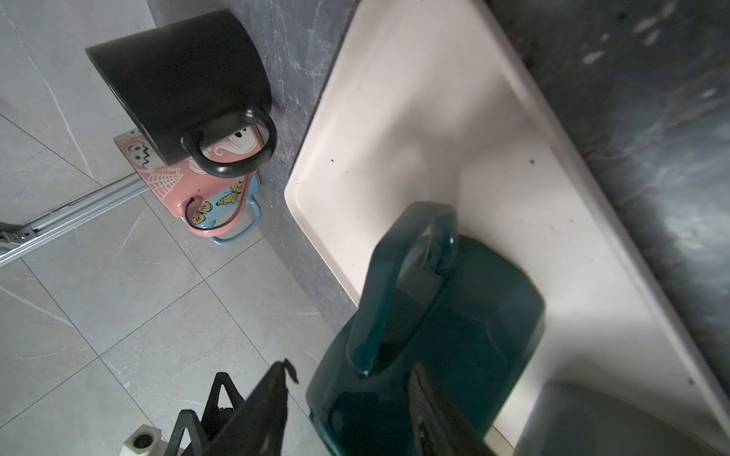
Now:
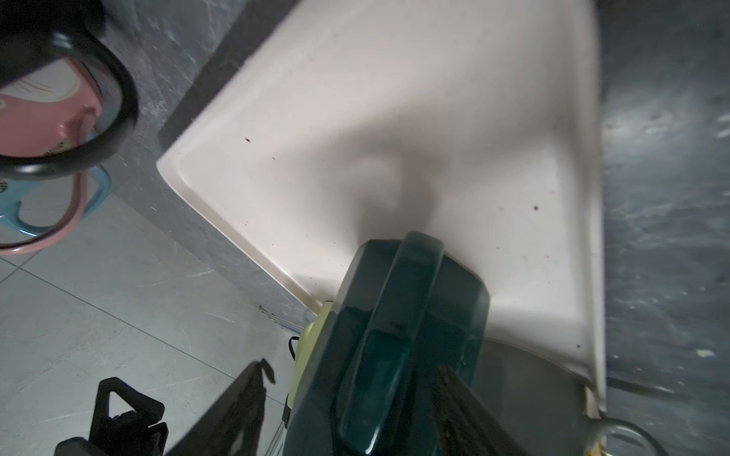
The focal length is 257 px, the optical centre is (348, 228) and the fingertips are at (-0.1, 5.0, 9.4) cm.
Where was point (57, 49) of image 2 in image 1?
[247, 118]
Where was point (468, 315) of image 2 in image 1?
[497, 312]
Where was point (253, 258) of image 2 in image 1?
[339, 278]
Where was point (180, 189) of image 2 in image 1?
[297, 215]
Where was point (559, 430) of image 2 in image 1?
out of view
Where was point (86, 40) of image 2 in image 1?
[260, 112]
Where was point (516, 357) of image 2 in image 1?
[617, 417]
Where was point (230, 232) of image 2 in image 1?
[325, 253]
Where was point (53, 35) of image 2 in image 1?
[246, 111]
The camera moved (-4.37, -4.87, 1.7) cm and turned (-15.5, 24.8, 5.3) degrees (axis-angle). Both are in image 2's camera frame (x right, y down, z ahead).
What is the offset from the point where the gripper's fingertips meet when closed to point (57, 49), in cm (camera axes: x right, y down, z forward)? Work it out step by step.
Same point in image 1: (247, 118)
Lens distortion: small, but non-square pixels can throw off triangulation
Depth ≈ 11.2 cm
Right of the camera ≈ -12.7 cm
Down from the camera ≈ -7.3 cm
From the fingertips = (right, down, depth) - fingertips = (-12.7, -7.3, 11.2) - (-0.1, 5.0, 9.4) = (-12.6, -12.3, 1.8) cm
Between the fingers? no
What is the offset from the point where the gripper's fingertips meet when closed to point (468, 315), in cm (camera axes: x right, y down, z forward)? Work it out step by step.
Same point in image 1: (497, 312)
Lens distortion: small
With the camera's turn undone = (497, 312) rotated by (15.5, -24.8, -5.3) degrees = (371, 226)
Disparity in x = 371 - 468 = -97 px
Pixels from centre = 371 - 348 = 23 px
Depth = (focal length · move right - pixels from centre · move ahead) / disparity = (257 · (-4.37) - 23 · 1.7) / (-97) = (-1123.09 - 39.1) / (-97) = -1162.19 / (-97) = 12.0 cm
Right of the camera ≈ 5.7 cm
Down from the camera ≈ 3.9 cm
From the fingertips = (right, down, depth) - fingertips = (5.7, 3.9, 12.0) - (-0.1, 5.0, 9.4) = (5.8, -1.1, 2.6) cm
Between the fingers? no
